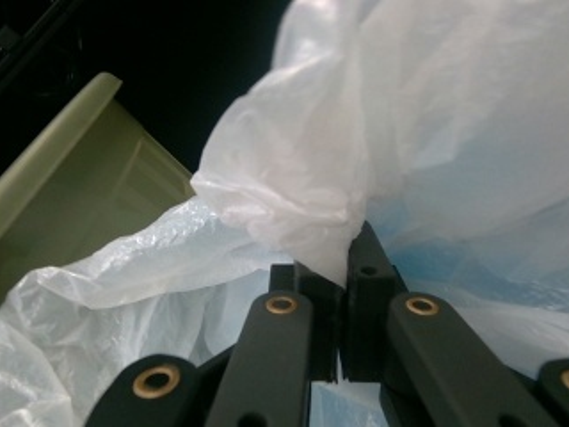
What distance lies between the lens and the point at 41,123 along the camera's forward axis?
887mm

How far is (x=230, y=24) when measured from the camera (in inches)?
41.07

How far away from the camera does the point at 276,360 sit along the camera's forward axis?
61 millimetres

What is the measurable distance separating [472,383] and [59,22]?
103.1 centimetres

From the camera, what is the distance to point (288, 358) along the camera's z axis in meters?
0.06

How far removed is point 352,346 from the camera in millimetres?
86

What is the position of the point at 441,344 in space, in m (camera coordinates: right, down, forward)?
(0.026, 0.022, 0.063)

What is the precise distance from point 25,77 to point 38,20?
4.81 inches

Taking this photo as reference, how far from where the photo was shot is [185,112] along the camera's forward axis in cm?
104.4

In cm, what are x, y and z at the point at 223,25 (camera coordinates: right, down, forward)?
(-16.5, -50.4, 103.7)

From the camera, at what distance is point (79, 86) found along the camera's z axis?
0.91 m

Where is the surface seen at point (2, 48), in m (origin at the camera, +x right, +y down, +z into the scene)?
(-0.582, -0.340, 0.800)

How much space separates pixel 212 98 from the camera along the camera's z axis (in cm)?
106.8

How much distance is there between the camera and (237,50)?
3.502 feet

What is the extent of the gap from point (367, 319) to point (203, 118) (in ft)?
3.45
